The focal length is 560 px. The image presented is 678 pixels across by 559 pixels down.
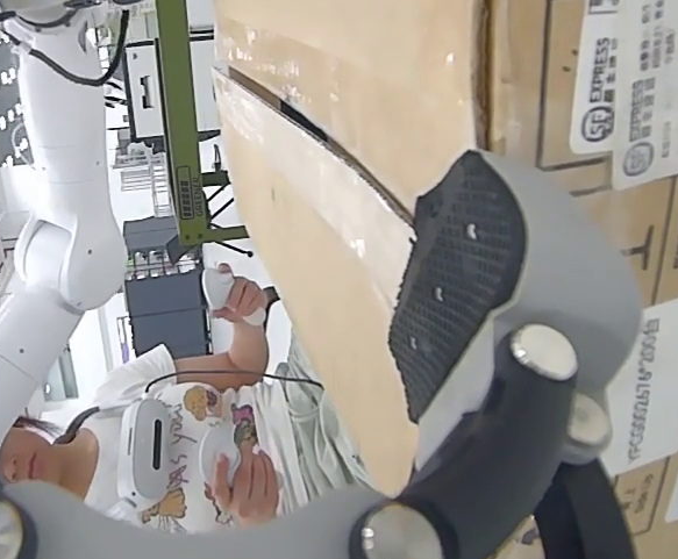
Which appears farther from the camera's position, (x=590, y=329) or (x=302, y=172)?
(x=302, y=172)

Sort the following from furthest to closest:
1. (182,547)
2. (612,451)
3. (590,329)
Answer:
1. (612,451)
2. (590,329)
3. (182,547)

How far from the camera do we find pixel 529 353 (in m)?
0.082

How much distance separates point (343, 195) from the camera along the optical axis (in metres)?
0.188

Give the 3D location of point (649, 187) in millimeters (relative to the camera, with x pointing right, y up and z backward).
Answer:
(61, 18, -121)

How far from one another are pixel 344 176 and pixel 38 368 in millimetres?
522

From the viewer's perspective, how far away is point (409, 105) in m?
0.128

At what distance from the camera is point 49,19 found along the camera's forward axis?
0.360 meters

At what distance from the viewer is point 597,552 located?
8.1cm

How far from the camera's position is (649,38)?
0.105 meters

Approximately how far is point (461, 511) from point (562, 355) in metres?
0.025

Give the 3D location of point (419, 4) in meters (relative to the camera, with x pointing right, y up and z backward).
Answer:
(0.017, 0.057, -0.112)

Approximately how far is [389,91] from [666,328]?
8.2 cm

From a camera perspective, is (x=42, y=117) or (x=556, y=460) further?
(x=42, y=117)

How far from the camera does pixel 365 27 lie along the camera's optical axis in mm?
137

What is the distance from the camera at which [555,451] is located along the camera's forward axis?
0.258 feet

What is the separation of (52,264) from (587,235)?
0.580m

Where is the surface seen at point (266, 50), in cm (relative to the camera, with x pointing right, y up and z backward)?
(-3.1, 9.9, -23.0)

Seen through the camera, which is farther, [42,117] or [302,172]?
[42,117]

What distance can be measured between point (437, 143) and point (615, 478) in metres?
0.099

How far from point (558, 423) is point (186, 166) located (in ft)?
3.286

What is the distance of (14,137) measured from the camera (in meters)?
6.391

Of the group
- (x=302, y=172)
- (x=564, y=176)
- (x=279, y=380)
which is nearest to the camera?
(x=564, y=176)
